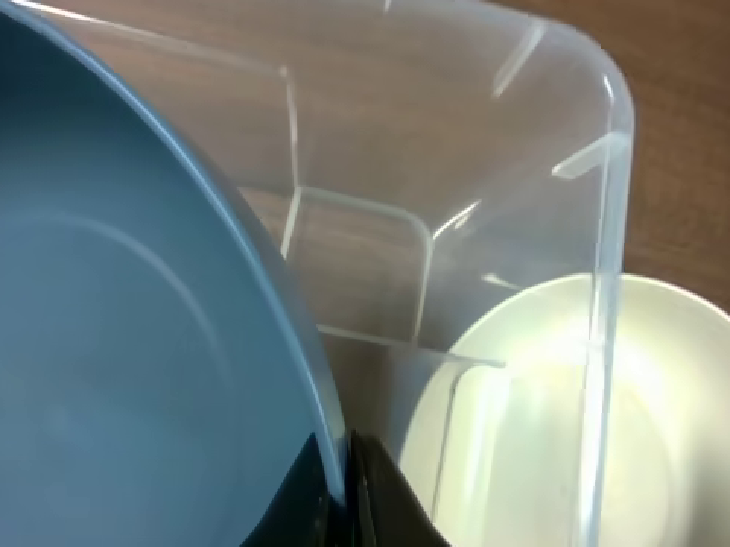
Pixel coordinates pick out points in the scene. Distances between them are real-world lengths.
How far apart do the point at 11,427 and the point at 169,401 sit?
2.07 inches

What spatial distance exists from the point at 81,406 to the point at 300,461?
92mm

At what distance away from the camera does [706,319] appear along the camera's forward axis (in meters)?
0.246

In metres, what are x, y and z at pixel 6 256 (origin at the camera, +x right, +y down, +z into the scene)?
(-0.100, -0.005, 0.134)

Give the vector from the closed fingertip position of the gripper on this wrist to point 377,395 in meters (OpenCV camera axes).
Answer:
(0.009, 0.026, 0.151)

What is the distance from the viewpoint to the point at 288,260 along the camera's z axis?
24.6cm

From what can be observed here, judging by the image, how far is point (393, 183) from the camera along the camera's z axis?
26.8 centimetres

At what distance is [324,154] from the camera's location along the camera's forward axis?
0.860 feet

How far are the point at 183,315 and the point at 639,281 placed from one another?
0.709 feet

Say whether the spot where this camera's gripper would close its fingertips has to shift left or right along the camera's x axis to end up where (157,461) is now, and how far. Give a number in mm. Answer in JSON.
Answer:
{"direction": "left", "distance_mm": 54}

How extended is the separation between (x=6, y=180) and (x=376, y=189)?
17.0 cm

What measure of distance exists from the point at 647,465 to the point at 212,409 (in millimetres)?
244

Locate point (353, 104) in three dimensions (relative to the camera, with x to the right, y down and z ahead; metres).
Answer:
(-0.006, -0.094, 0.273)

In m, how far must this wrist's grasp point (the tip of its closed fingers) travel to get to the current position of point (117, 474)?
0.081

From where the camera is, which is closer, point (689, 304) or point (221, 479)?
point (221, 479)

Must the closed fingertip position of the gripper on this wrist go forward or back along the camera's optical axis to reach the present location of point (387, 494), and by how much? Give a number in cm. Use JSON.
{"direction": "back", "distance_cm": 2.8}

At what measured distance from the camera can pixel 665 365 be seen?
26.8cm

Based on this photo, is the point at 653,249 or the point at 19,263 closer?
the point at 19,263

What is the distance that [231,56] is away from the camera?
10.41 inches

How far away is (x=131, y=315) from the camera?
5.12 inches

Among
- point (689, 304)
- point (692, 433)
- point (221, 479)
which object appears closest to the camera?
point (221, 479)

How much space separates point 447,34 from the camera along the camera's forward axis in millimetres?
291

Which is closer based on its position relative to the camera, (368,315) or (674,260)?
(368,315)

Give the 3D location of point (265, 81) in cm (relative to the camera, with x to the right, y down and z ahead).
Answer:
(-5.4, -10.4, 26.5)

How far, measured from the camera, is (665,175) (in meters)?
0.301

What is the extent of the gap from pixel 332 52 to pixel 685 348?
9.77 inches

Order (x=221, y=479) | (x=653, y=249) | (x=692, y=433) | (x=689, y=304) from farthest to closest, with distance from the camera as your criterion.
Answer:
(x=653, y=249) > (x=692, y=433) > (x=689, y=304) > (x=221, y=479)
